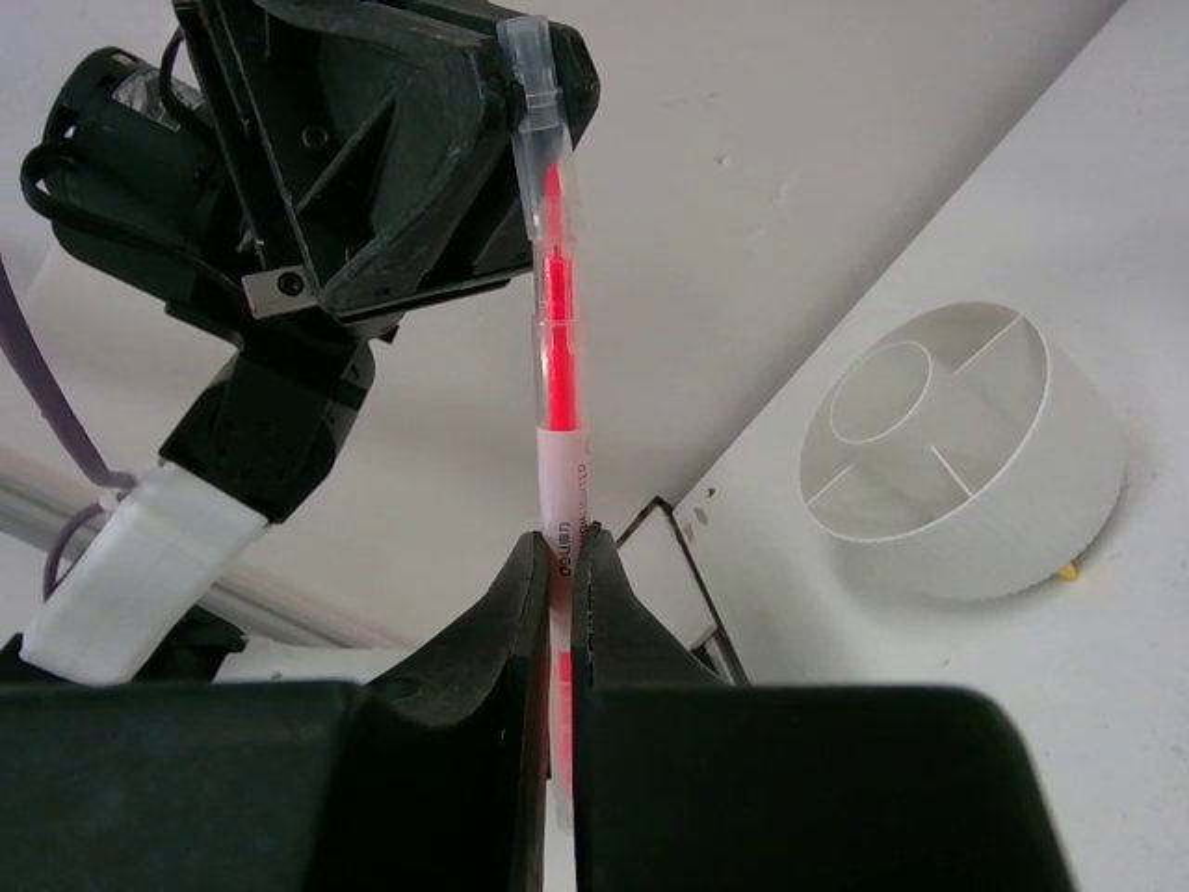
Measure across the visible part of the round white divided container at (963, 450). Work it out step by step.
True size ~ 14.2 cm
Edges: (877, 342), (1036, 580)
Size in the image = sqrt((1036 - 877)**2 + (580 - 342)**2) = 286 px
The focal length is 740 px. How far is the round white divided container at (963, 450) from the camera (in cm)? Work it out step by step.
Distance = focal length * true size / size in the image = 740 * 14.2 / 286 = 36.7 cm
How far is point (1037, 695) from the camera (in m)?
0.35
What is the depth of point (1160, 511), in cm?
34.5
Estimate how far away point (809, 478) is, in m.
0.42
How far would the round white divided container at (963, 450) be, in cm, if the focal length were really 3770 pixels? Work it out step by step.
Distance = focal length * true size / size in the image = 3770 * 14.2 / 286 = 187.2 cm
